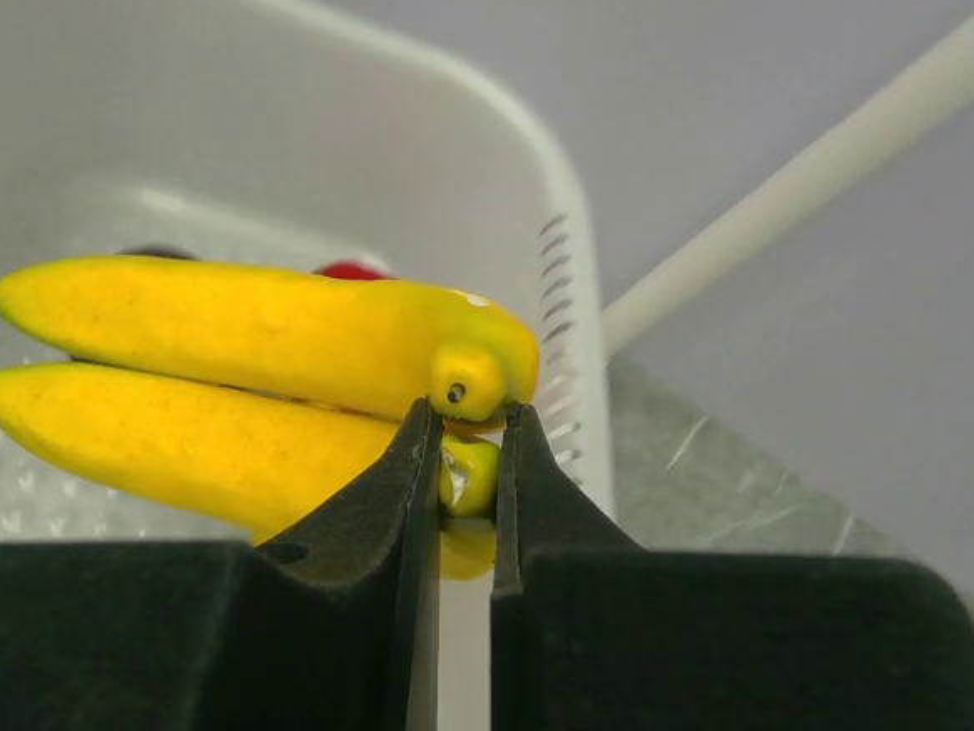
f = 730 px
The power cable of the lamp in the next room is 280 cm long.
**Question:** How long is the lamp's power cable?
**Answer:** The lamp's power cable is 280 cm long.

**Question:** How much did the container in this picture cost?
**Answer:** The photo can't tell me that

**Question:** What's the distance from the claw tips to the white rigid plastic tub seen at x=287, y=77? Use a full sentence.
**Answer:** The white rigid plastic tub seen at x=287, y=77 is located 27.1 cm from the end effector's fingertips.

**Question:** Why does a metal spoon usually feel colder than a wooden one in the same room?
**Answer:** Metal conducts heat away from your hand faster than wood does.

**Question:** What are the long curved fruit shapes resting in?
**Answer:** A white plastic basket

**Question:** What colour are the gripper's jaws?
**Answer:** The gripper's jaws are black.

